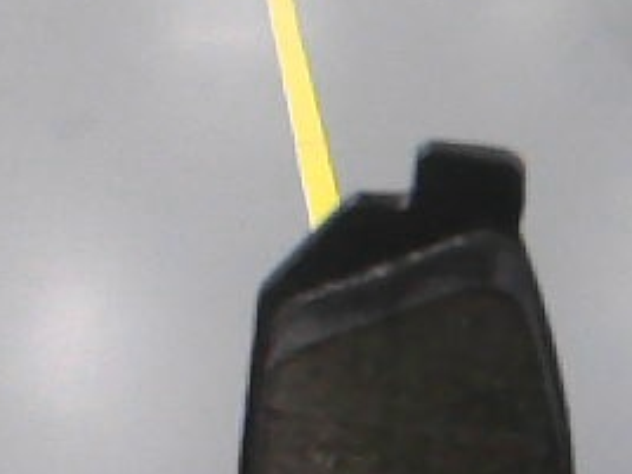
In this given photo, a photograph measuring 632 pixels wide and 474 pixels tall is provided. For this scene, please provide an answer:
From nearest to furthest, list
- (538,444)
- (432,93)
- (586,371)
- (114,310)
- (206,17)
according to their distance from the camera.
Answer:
1. (538,444)
2. (586,371)
3. (114,310)
4. (432,93)
5. (206,17)

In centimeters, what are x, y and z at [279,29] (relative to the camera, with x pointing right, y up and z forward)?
(-7.4, 43.2, 246.6)

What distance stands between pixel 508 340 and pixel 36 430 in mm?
1495

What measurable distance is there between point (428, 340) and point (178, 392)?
4.888 ft

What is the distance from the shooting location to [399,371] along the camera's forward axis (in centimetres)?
12.4

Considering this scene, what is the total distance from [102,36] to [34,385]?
1.06 meters

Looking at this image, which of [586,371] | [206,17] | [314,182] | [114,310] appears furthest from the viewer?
[206,17]

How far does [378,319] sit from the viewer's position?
12.5 centimetres

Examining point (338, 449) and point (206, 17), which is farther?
point (206, 17)

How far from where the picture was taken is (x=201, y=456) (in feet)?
4.87

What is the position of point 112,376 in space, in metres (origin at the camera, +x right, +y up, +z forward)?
(-0.280, -0.193, 1.623)

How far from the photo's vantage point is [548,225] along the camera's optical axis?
1851mm

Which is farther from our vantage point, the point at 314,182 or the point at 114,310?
the point at 314,182

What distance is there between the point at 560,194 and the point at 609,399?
1.615ft

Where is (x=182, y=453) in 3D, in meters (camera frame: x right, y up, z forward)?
(-0.170, -0.278, 1.490)

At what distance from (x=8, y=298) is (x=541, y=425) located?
5.671ft

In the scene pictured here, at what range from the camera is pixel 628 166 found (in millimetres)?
1983

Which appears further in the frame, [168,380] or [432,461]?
[168,380]

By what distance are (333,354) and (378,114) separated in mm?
2062

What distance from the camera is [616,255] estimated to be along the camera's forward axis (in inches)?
69.90

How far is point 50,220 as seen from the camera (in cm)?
194.2

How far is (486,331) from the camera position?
4.83 inches

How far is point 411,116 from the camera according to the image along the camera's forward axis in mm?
2157
